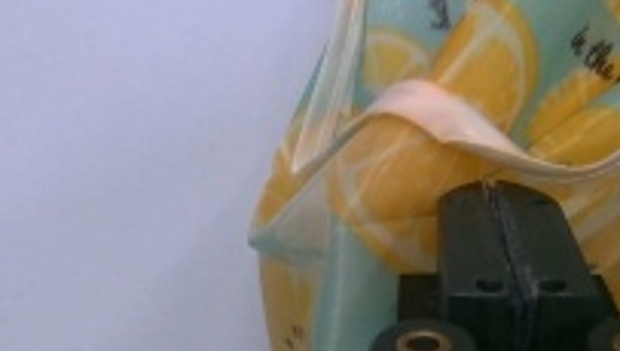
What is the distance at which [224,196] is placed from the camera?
0.546 feet

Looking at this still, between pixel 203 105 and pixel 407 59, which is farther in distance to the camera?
pixel 203 105

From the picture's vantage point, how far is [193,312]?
0.152 metres

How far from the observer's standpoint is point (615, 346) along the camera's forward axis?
6.6 cm

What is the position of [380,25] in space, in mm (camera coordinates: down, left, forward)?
(-31, -15, 138)

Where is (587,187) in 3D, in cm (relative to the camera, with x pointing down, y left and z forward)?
(0.2, -4.5, 10.2)

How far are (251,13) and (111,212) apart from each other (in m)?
0.069

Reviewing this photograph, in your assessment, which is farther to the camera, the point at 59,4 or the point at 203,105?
the point at 59,4

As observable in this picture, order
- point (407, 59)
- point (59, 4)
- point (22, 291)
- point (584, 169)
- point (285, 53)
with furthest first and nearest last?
1. point (59, 4)
2. point (285, 53)
3. point (22, 291)
4. point (407, 59)
5. point (584, 169)

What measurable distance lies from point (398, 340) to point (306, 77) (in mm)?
118

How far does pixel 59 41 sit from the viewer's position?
0.207 m

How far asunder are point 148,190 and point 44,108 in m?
0.044

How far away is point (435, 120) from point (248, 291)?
72 mm

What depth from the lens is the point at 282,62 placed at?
185mm

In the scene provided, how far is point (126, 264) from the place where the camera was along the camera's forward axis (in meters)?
0.162

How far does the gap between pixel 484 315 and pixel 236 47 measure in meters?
0.134

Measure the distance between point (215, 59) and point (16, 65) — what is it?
58 mm

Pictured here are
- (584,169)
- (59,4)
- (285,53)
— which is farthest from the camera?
(59,4)

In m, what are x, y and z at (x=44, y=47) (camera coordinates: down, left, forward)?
(-0.036, 0.074, 0.206)

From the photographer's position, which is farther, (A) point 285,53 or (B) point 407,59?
(A) point 285,53

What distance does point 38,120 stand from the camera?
0.630ft

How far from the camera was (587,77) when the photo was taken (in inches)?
4.41

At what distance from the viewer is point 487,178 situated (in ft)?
0.339
